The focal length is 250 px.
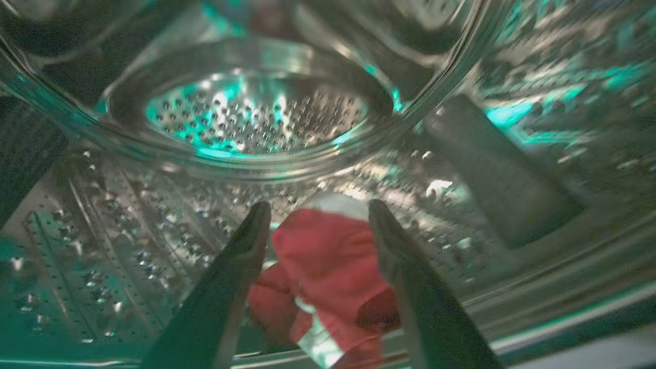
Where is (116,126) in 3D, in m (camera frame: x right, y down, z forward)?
(-0.234, -0.056, 0.274)

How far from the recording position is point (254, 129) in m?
0.34

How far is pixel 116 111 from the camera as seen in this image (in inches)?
10.67

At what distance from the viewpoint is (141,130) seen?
29.2cm

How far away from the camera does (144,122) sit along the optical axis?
0.29 m

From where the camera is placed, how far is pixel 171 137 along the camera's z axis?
12.33 inches

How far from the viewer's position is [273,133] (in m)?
0.35

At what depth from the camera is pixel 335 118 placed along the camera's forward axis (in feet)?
1.14

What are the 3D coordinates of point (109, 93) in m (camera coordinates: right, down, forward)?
(-0.232, -0.090, 0.262)

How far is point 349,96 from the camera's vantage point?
13.27 inches

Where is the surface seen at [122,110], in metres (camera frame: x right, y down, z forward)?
(-0.227, -0.074, 0.274)

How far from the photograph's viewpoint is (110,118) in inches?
10.59
